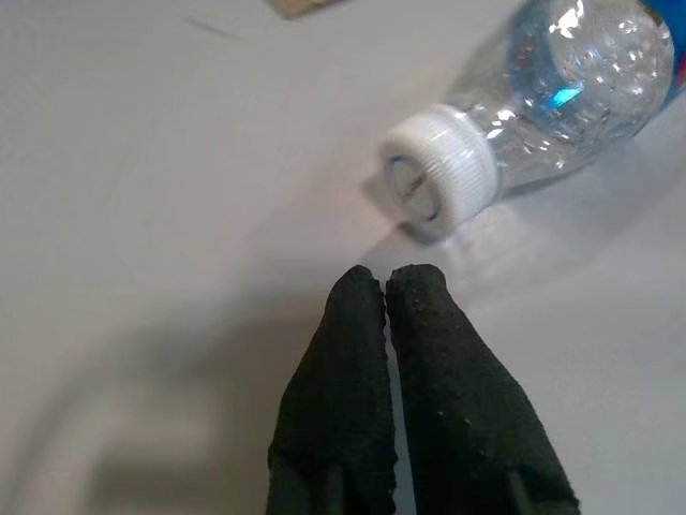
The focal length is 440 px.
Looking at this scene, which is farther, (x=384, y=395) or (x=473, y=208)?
(x=473, y=208)

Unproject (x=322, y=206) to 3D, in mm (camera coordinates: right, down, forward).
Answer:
(-7, -17, 141)

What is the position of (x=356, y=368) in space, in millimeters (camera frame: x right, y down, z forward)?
(2, 16, 64)

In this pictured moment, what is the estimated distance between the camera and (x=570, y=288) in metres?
0.13

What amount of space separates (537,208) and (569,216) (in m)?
0.01

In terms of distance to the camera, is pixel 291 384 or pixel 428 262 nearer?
pixel 291 384

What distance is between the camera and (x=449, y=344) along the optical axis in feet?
0.22

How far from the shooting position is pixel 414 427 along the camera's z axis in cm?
6.4

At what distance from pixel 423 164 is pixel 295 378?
0.202 feet

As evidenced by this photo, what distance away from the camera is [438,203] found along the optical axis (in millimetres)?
110

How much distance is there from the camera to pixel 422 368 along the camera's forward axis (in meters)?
0.07

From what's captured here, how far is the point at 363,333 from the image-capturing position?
0.230 feet

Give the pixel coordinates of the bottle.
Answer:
(536, 107)

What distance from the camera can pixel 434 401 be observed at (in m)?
0.06

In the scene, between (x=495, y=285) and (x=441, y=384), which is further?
(x=495, y=285)

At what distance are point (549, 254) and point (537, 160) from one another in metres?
0.04

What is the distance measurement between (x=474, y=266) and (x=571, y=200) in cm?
4.1

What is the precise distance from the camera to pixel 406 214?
121mm
